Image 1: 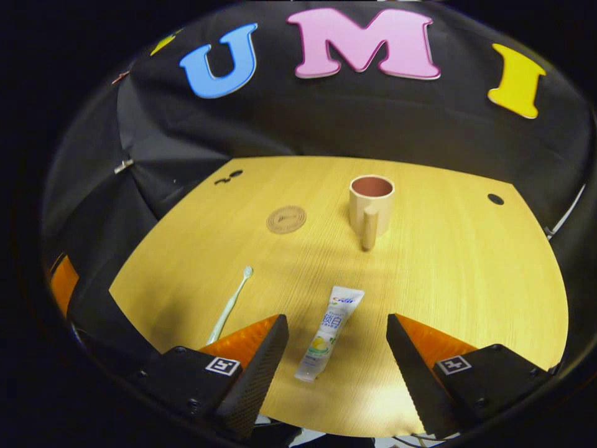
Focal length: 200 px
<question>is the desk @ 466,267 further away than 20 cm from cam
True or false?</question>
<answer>True</answer>
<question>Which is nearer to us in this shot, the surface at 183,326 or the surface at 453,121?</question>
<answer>surface at 183,326</answer>
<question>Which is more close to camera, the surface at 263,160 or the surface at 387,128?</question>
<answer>surface at 387,128</answer>
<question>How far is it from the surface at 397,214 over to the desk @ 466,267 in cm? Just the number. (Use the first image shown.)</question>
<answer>19.5</answer>
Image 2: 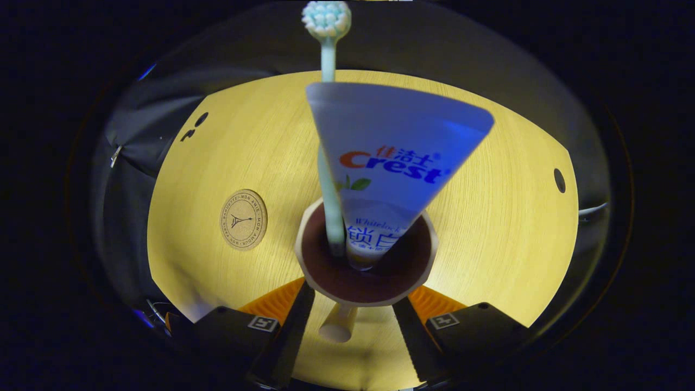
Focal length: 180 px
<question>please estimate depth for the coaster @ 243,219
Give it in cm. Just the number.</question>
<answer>21.3</answer>
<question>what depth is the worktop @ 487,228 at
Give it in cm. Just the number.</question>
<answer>16.7</answer>
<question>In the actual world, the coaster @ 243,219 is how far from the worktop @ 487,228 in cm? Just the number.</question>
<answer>32.9</answer>
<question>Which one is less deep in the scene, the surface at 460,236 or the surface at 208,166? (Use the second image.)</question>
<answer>surface at 460,236</answer>
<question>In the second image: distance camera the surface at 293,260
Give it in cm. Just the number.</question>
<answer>19.3</answer>
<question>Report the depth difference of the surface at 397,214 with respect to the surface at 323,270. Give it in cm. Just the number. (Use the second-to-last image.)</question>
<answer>6.5</answer>
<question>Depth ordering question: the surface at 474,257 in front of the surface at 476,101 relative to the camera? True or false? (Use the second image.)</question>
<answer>True</answer>
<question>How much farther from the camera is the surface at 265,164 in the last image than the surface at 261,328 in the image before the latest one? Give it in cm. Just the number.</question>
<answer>10.9</answer>
